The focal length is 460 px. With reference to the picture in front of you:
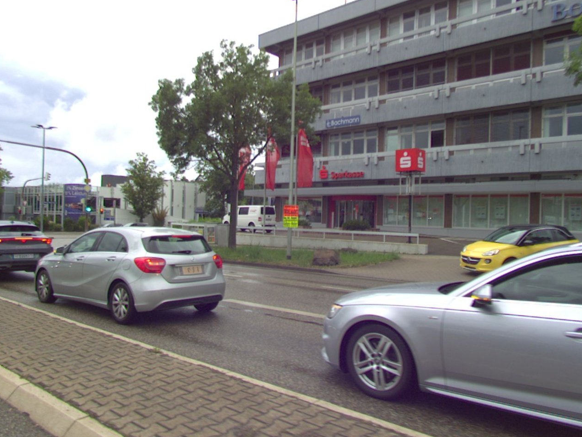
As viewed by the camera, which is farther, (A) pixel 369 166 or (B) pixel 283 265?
(A) pixel 369 166

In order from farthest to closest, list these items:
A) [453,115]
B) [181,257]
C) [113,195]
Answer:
[113,195] → [453,115] → [181,257]

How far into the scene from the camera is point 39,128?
4189 centimetres

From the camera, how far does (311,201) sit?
42324mm

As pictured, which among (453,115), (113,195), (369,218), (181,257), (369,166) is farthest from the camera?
(113,195)

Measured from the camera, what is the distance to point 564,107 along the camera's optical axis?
27.4 meters

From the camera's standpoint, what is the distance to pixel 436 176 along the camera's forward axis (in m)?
29.4

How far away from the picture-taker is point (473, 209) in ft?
95.9

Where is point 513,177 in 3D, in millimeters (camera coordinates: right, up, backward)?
(13155, 2382, -27709)

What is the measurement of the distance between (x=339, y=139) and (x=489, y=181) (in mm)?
11677

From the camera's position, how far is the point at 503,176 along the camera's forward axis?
28.1 metres

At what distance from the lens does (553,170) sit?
992 inches

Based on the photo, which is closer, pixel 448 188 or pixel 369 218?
pixel 448 188

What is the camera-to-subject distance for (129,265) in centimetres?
660

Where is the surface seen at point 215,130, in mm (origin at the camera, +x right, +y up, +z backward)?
(-2991, 3355, -17838)

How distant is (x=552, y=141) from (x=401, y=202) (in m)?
10.3

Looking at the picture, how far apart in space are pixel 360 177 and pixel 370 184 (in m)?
1.50

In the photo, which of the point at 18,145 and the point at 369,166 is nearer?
the point at 18,145

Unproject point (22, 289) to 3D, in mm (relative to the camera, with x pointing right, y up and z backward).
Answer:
(-6035, -1556, -10082)

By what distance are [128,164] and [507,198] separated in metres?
53.1

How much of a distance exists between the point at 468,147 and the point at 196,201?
56.7m

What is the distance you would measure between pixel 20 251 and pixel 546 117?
27018 millimetres

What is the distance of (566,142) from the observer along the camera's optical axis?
2596 centimetres
